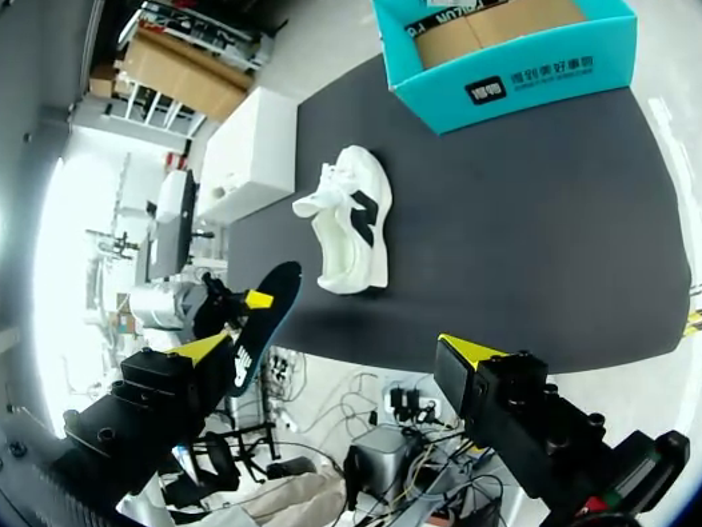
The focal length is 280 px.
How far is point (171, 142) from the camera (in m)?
4.598
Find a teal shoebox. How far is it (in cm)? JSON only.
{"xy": [458, 46], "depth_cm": 43.3}
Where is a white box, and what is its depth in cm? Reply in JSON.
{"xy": [250, 155], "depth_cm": 65.0}
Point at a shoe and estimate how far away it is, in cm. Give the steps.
Location: (348, 208)
Endpoints: (331, 165), (371, 285)
Size in pixels = sqrt((371 - 331)**2 + (285 - 165)**2) = 126 px
Physical size ~ 23.4 cm
Depth = focal length * physical size / size in pixels = 280 * 23.4 / 126 = 52.0 cm
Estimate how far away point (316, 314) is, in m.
0.620
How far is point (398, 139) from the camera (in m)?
0.528
